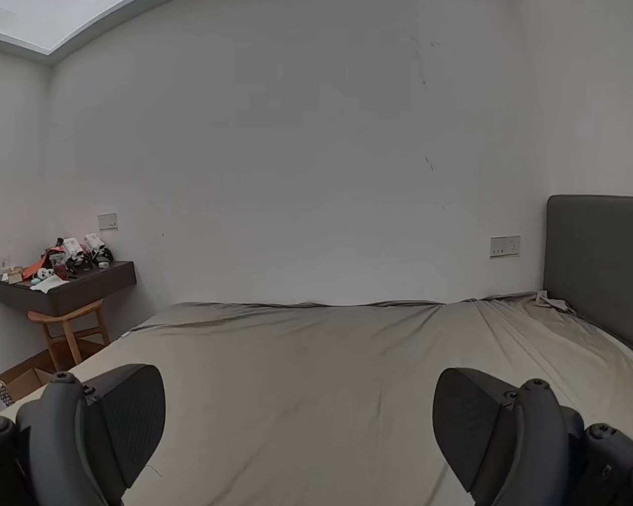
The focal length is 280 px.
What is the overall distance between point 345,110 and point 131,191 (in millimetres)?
1224

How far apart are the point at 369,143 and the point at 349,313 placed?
2.486 feet

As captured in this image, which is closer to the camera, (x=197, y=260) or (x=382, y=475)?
(x=382, y=475)

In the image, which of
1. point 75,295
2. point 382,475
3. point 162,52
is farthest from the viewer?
point 162,52

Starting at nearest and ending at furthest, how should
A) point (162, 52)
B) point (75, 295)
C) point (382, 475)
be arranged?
point (382, 475), point (75, 295), point (162, 52)

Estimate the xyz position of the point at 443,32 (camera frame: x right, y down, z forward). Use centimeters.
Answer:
(64.1, -106.1, 102.0)

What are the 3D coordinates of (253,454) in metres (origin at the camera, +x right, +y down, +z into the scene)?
(-0.126, 0.427, 0.495)

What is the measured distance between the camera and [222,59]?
1.165 m

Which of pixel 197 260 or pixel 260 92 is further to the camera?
pixel 197 260

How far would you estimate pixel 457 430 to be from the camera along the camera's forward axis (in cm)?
7.9

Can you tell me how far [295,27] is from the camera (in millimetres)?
1098

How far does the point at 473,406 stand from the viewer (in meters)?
0.075

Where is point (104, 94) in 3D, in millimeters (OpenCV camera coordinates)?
(-1311, -977, 1257)

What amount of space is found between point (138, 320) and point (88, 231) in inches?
26.32

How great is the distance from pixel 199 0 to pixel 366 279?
179.9cm

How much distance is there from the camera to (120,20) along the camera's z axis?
1.130m

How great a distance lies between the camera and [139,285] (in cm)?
147.1

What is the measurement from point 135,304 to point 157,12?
1833mm

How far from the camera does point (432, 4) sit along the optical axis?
0.986 m

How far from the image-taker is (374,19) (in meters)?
1.049

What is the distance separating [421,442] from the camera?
0.501 m

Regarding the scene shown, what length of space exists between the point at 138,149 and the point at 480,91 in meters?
1.794
